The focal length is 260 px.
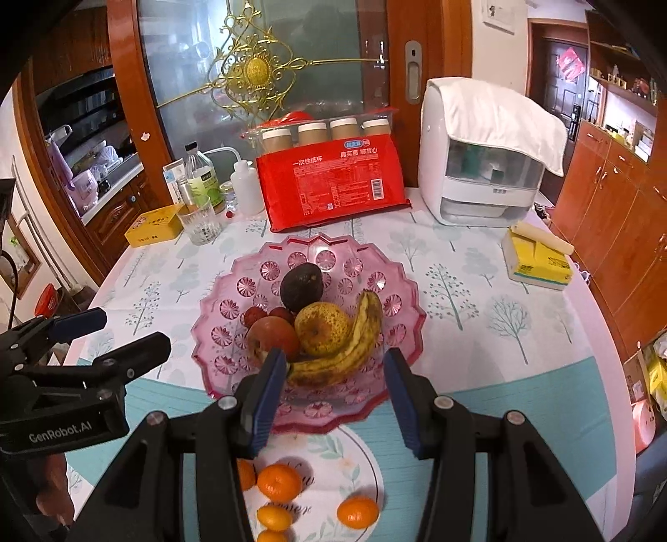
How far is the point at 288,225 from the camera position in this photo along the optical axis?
18.51 inches

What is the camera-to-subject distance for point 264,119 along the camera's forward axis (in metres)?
0.504

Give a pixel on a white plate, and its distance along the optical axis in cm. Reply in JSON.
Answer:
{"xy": [359, 463], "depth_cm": 22.8}

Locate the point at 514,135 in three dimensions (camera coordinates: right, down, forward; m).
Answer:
(0.299, -0.253, 0.288)

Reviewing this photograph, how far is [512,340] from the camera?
0.990 feet

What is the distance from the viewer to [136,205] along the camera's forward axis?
3.992 ft

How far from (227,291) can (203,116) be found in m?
0.511

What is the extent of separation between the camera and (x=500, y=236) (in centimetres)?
45.2

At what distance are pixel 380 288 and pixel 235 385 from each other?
0.216 metres

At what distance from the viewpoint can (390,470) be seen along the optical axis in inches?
8.59

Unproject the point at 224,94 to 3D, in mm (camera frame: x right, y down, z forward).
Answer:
(-267, -470, 447)

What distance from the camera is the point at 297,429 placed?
200mm

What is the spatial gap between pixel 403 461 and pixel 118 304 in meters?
0.594

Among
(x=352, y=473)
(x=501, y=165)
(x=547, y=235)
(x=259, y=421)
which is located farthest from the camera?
(x=501, y=165)

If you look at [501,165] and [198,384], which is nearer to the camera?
[198,384]

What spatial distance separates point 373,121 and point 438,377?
46.3cm

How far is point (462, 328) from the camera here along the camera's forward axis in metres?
0.326

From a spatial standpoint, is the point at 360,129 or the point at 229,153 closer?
the point at 360,129
